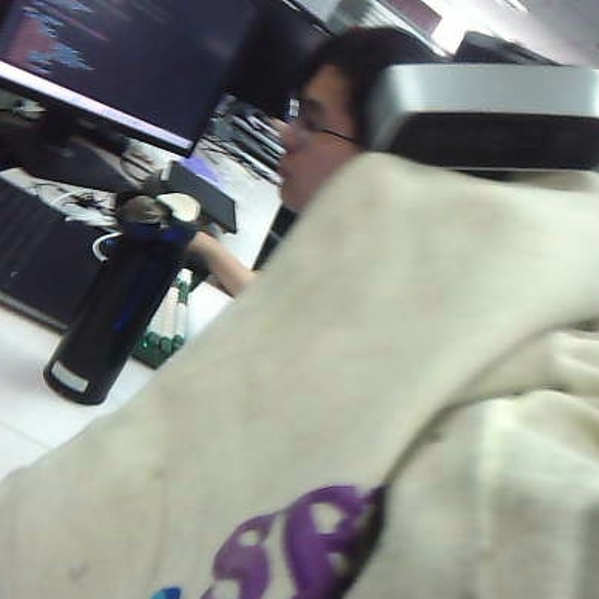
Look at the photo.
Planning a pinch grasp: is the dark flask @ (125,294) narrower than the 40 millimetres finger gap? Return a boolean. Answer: false
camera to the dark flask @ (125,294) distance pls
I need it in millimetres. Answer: 745 millimetres
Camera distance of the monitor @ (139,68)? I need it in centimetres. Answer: 136.5 centimetres
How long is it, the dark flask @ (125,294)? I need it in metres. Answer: 0.254 metres
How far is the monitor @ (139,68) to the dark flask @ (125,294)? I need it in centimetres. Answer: 81.5 centimetres
